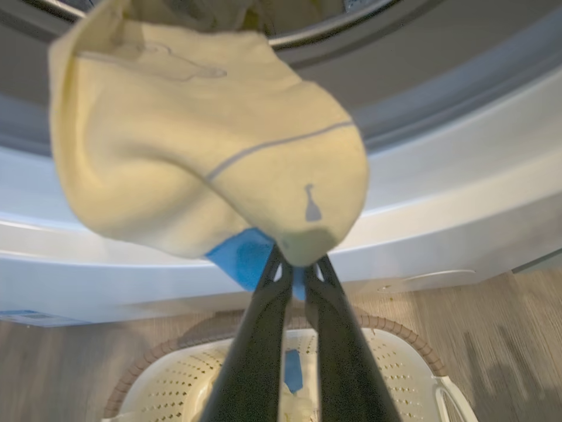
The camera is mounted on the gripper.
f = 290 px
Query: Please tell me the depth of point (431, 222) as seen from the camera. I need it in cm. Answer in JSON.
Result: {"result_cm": 17.5}
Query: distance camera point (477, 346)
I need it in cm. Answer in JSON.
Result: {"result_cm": 37.9}
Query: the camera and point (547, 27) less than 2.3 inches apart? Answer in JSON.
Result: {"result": false}
